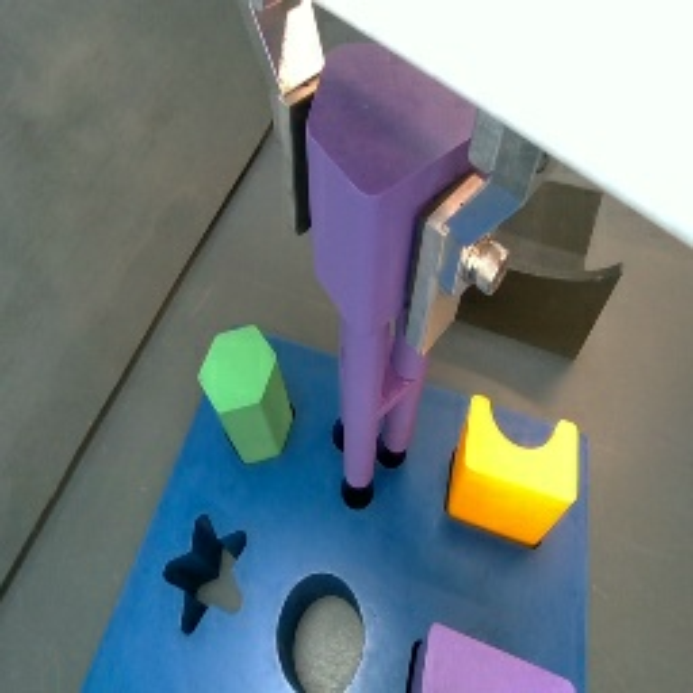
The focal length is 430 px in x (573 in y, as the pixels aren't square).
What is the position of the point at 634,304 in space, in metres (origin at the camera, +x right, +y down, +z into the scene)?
(0.236, -0.027, 0.334)

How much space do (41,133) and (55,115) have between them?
0.02 metres

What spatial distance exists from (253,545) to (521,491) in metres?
0.14

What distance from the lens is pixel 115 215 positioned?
1.127ft

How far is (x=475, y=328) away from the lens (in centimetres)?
33.7

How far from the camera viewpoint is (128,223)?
350mm

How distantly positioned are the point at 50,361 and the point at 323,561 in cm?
23.0

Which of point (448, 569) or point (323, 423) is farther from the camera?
point (323, 423)

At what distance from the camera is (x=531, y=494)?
7.19 inches

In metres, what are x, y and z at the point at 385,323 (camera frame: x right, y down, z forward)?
(0.017, -0.007, 0.154)

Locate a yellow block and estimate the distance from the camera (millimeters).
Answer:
[515, 469], 184 millimeters

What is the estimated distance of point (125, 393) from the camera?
33.5 cm

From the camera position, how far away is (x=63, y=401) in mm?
307

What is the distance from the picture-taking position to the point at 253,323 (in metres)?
0.35

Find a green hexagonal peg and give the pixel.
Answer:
(250, 393)

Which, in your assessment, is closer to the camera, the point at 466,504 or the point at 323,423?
the point at 466,504

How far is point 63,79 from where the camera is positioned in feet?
1.08

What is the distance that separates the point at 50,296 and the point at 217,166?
0.569 ft

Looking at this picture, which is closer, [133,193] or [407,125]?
[407,125]
